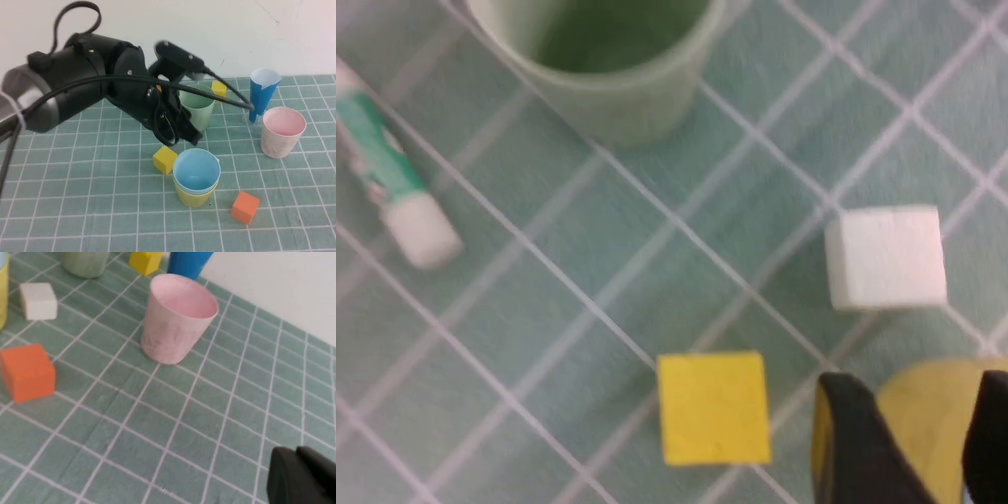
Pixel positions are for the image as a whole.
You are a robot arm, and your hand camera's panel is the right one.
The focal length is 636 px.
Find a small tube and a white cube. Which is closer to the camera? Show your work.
Small tube: at (393, 183), depth: about 26.7 cm
White cube: at (885, 258), depth: about 24.2 cm
Compare the depths: 24.2 < 26.7
Closer to the camera: white cube
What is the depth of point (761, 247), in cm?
28.2
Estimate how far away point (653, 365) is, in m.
0.274
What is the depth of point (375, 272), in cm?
28.4
